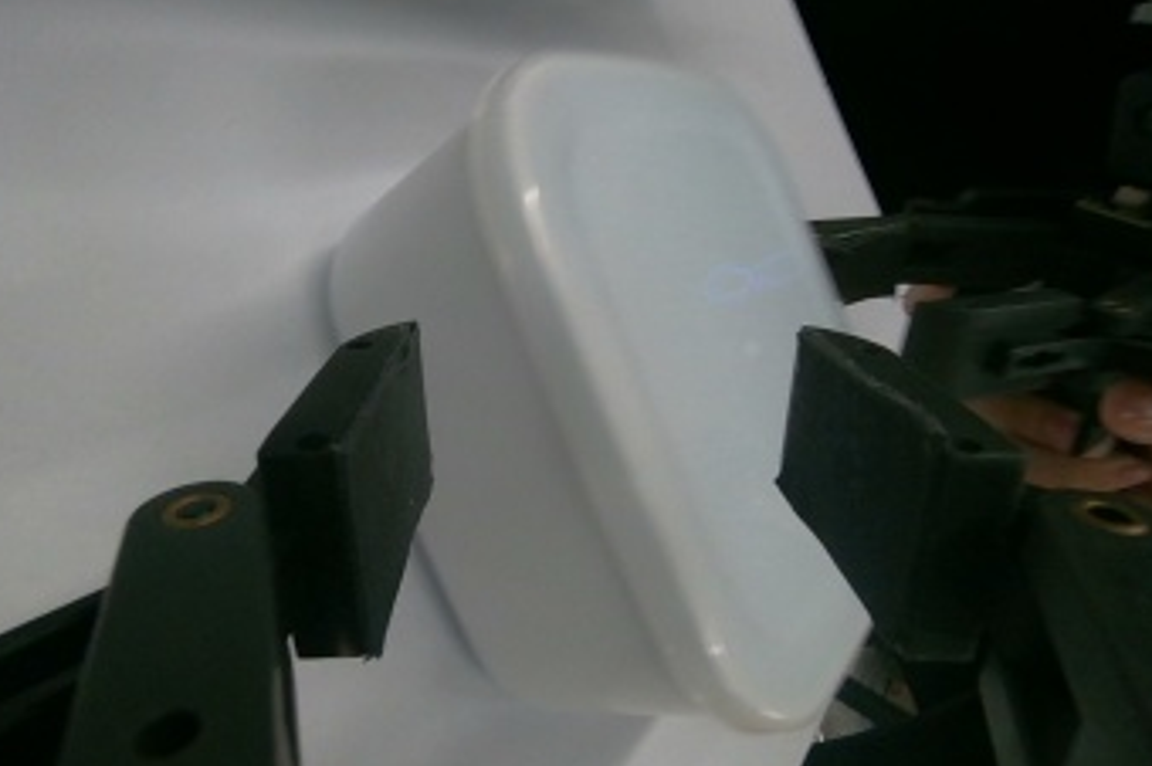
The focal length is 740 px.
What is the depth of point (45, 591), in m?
0.105
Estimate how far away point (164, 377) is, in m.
0.126
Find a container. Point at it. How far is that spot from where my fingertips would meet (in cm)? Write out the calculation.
Where the fingertips would meet: at (591, 368), depth ≈ 10.8 cm
Container: at (621, 381), depth ≈ 11.3 cm
Ahead = object depth − fingertip depth = 11.3 − 10.8 = 0.5 cm
Right of the fingertips ≈ 0.5 cm
Down from the fingertips ≈ 0.2 cm
Total distance = √(ahead² + right² + down²) = √(0.5² + 0.5² + 0.2²) = 0.7 cm
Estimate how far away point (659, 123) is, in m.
0.147
